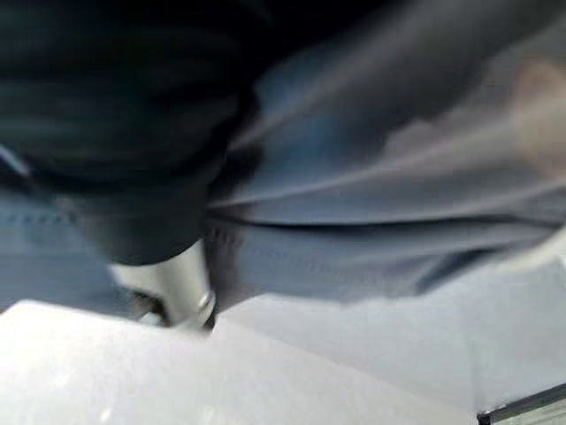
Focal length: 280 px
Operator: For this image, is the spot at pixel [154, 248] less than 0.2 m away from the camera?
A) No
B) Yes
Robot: B) Yes
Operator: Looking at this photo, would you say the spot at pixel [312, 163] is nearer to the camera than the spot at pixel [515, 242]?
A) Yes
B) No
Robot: A) Yes
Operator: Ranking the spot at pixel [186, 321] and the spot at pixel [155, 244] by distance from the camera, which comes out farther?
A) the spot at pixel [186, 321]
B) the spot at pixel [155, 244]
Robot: A) the spot at pixel [186, 321]
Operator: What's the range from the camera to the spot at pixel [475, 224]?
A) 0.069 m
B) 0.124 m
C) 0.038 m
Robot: B) 0.124 m
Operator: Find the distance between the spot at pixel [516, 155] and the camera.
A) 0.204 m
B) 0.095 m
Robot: B) 0.095 m
